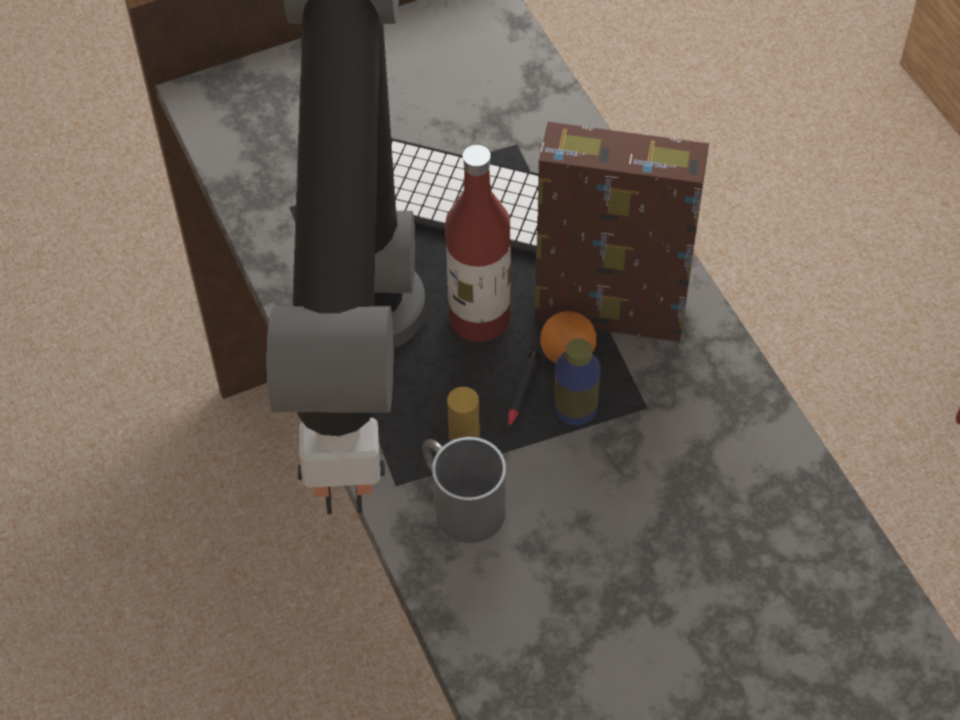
**How far does the box at pixel column 617, row 228 lie from the point of view of this shot, in metres? Roughly is fine. Leave out the unit.**
2.0

**depth of the spot at pixel column 503, row 192
Report lengths in metres. Roughly is fine. Leave out the unit.**
2.2

**Q: distance between the spot at pixel column 497, row 175 and the mug at pixel column 467, row 478, in metres? Roughly is fine. Leave out the unit.**
0.5

**what is distance of the mug at pixel column 467, row 478 to the camera
Report lengths in metres. Roughly is fine. Leave out the unit.**
2.0

**How far would I have to move to get from the spot at pixel column 503, row 192 to the bottle at pixel column 478, row 254 in a straight line, in metres? Roughly is fine. Leave out the unit.**
0.3

**How much distance separates the camera from the bottle at pixel column 478, row 254, in metres? Roughly is fine. Leave out the unit.**
2.0

**So which is further, the spot at pixel column 397, row 176 or the spot at pixel column 679, row 544?**
spot at pixel column 397, row 176

